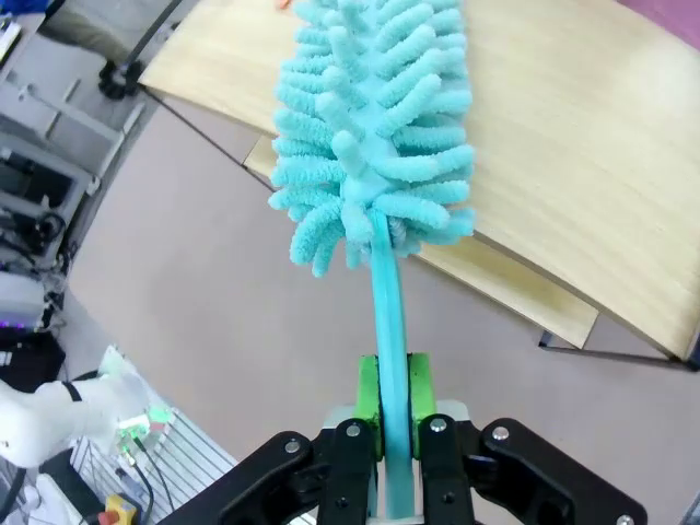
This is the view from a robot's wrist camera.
What is the distance between the camera and the top board at pixel (569, 142)?
A) 735 mm
B) 336 mm
C) 71 mm
D) 154 mm

D

Judging from the image, how far is the top board at pixel (569, 142) from pixel (503, 269)?
A) 56 mm
B) 179 mm
C) 321 mm
D) 100 mm

B

Tell me if pixel (243, 195) is beyond 300 mm from the camera.
A) No
B) Yes

B

